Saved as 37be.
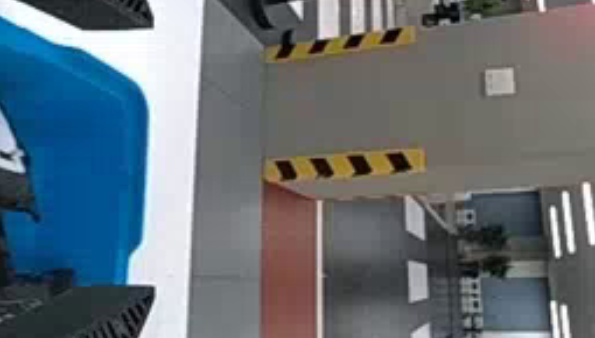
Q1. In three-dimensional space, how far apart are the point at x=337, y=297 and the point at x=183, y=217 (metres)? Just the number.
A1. 3.2

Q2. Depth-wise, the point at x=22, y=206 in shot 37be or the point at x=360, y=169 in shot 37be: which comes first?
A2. point at x=22, y=206 in shot 37be

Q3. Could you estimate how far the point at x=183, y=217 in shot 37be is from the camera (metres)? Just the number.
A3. 0.6

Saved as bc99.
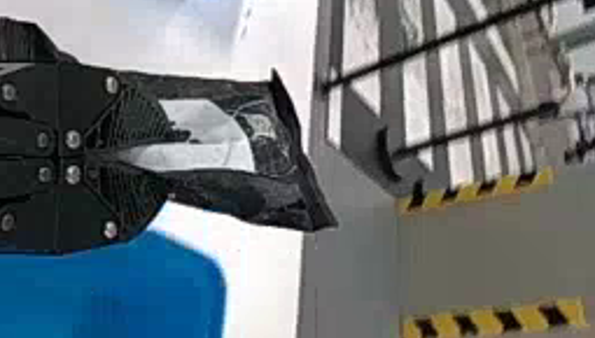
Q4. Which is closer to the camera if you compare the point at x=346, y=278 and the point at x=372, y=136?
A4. point at x=346, y=278

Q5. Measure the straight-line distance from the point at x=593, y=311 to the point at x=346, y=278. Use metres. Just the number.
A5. 1.0

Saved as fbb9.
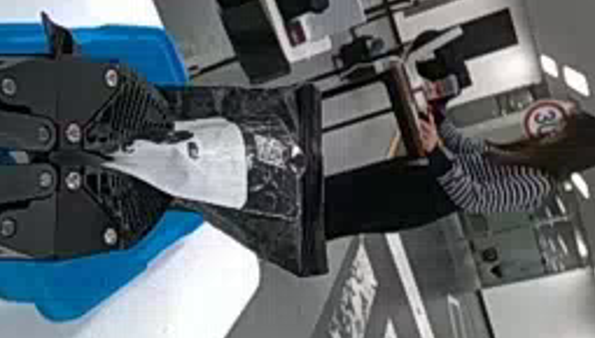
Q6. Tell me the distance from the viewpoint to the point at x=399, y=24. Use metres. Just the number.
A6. 7.1

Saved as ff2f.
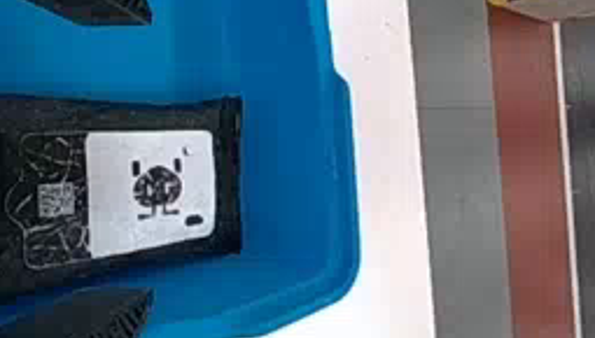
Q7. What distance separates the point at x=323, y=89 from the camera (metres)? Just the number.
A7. 0.3

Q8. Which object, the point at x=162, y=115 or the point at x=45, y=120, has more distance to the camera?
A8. point at x=162, y=115

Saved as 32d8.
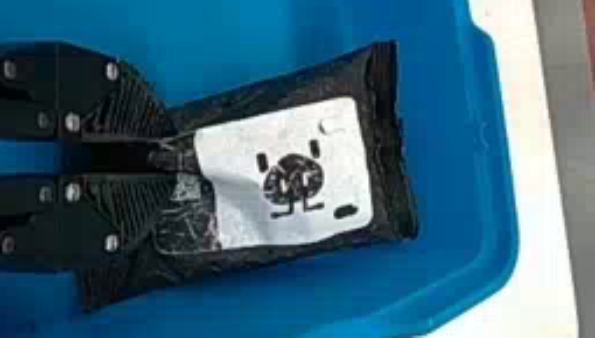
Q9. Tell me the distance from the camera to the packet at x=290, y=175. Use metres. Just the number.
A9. 0.2

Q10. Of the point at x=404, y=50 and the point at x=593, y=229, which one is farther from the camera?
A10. point at x=593, y=229

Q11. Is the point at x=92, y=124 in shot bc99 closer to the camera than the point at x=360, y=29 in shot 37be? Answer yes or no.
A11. Yes

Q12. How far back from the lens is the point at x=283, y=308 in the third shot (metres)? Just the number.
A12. 2.6

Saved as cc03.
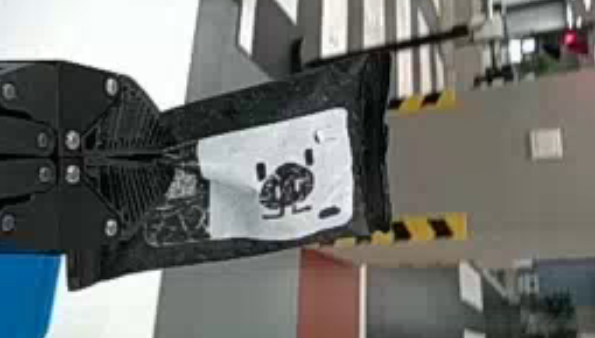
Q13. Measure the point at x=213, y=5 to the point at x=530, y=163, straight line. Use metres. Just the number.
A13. 1.5

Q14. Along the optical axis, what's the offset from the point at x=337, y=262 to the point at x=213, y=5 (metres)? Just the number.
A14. -0.8

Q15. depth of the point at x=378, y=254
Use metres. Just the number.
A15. 2.7

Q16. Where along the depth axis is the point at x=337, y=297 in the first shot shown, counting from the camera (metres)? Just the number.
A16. 3.7

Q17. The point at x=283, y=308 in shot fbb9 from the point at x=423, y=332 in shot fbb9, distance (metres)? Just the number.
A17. 3.1

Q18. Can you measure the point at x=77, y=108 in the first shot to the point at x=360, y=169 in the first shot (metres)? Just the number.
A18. 2.1

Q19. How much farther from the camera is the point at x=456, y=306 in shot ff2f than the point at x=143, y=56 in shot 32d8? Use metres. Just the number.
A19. 1.7

